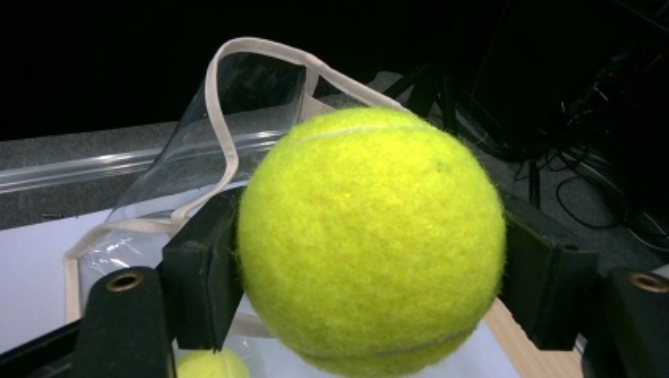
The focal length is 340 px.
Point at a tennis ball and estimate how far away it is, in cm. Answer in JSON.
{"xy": [370, 226], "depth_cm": 6.6}
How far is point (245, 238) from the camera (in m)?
0.08
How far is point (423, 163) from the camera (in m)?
0.07
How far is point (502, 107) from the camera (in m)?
1.47
